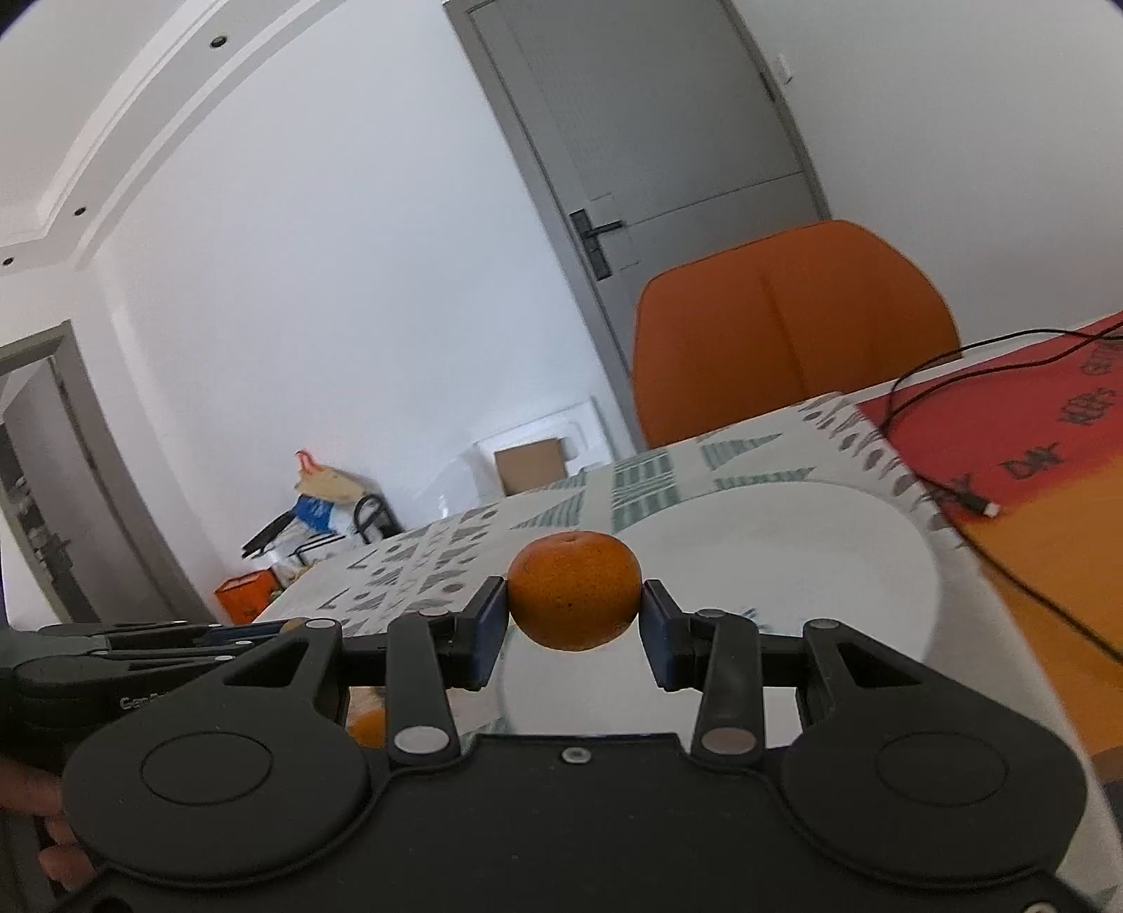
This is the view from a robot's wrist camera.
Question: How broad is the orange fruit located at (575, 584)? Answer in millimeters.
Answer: 33mm

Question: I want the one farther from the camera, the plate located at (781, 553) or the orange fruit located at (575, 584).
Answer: The plate

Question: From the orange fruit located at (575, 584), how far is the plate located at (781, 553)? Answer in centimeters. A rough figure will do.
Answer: 18cm

